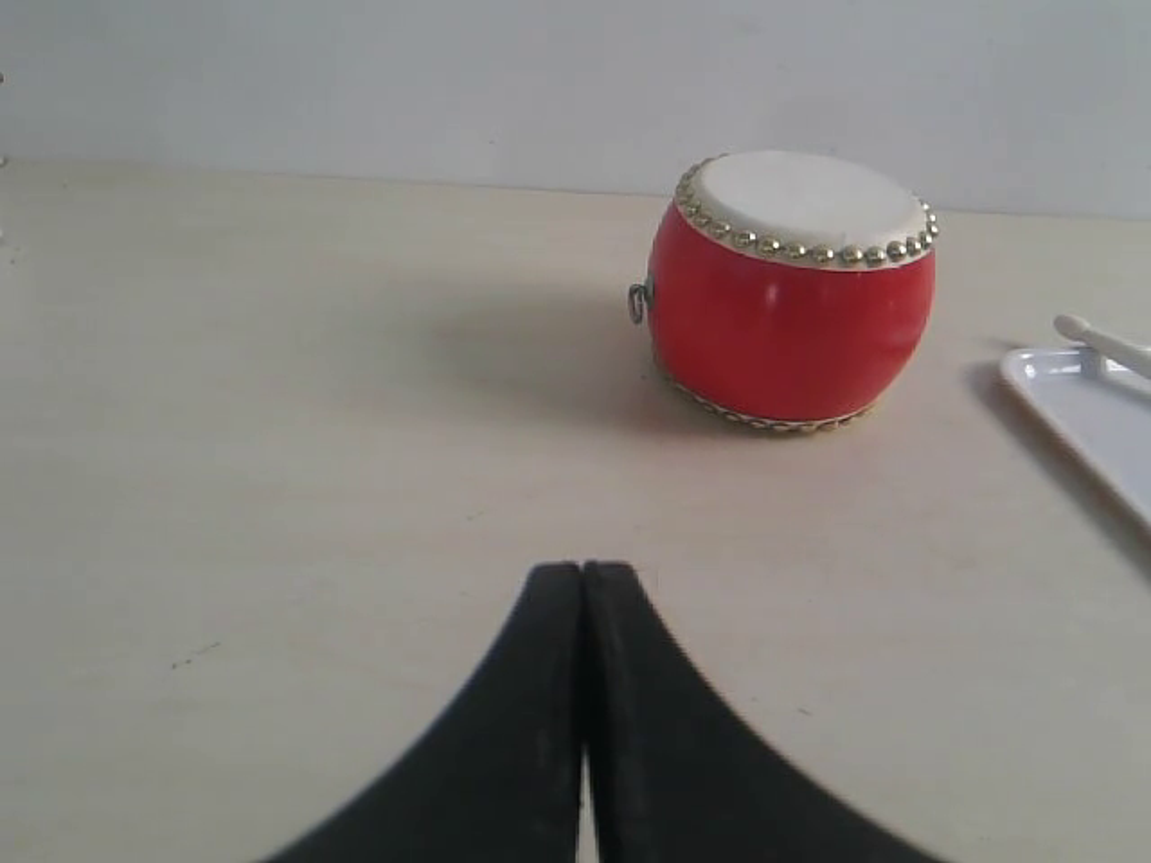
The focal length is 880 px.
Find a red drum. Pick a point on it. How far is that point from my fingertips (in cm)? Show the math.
Where the fingertips would meet: pixel (584, 627), depth ≈ 12.0 cm
Red drum: pixel (792, 290), depth ≈ 38.3 cm
Forward = object depth - fingertip depth = 38.3 - 12.0 = 26.3 cm
Right of the fingertips ≈ 9.4 cm
Down from the fingertips ≈ -7.6 cm
Total distance = √(forward² + right² + down²) = √(26.3² + 9.4² + (-7.6)²) = 28.9 cm
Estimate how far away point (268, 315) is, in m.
0.49
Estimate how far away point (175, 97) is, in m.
0.62
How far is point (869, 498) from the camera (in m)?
0.40
